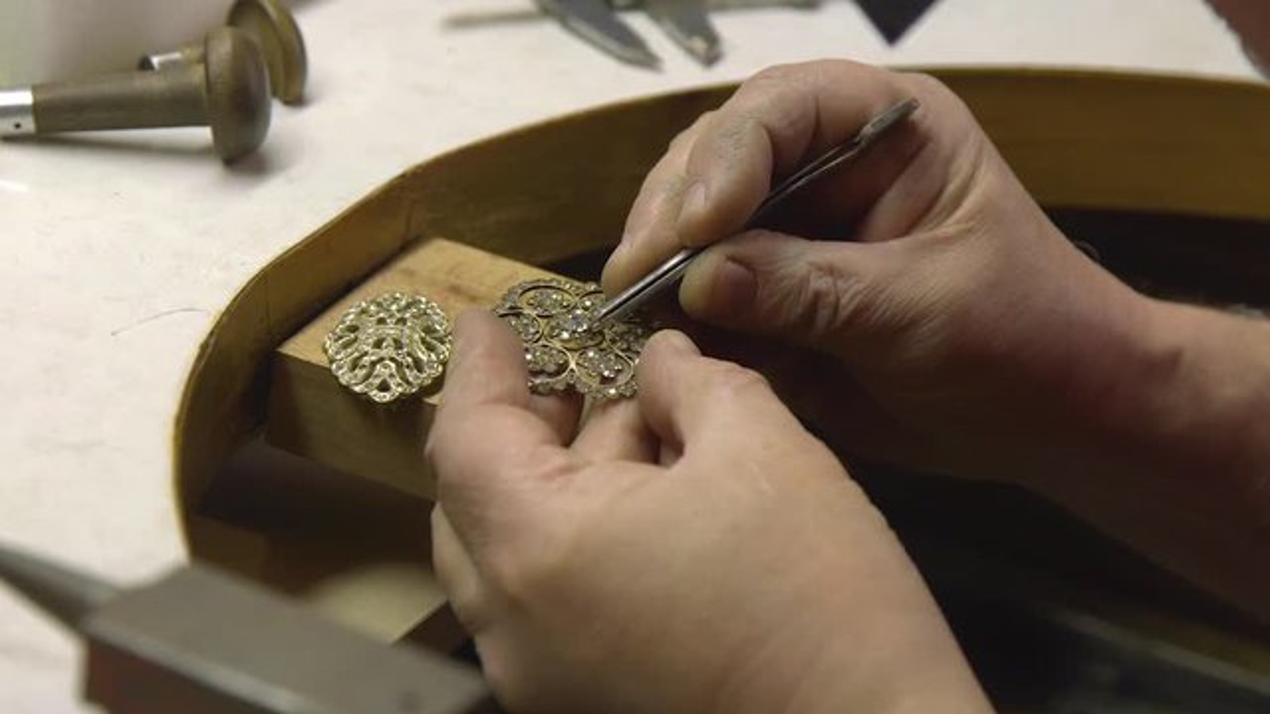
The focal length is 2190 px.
Give me the depth of the openwork metal ornament seen at (x=574, y=338). -> The openwork metal ornament seen at (x=574, y=338) appears at a camera distance of 24.9 inches.
Checking: how far is the blurred metal tool seen at (x=759, y=215) from my camera right now? -> From the viewpoint of this photo, the blurred metal tool seen at (x=759, y=215) is 25.1 inches away.
Grasp planning: width of the openwork metal ornament seen at (x=574, y=338)? -> The openwork metal ornament seen at (x=574, y=338) is roughly 1.8 inches across.
Quick check: how far is the wooden block seen at (x=358, y=417) from the openwork metal ornament seen at (x=574, y=338)? -> The vector from the wooden block seen at (x=358, y=417) to the openwork metal ornament seen at (x=574, y=338) has a length of 2.6 inches.
What depth does the camera see the wooden block seen at (x=358, y=417) at? -> The z-distance from the camera to the wooden block seen at (x=358, y=417) is 25.0 inches.
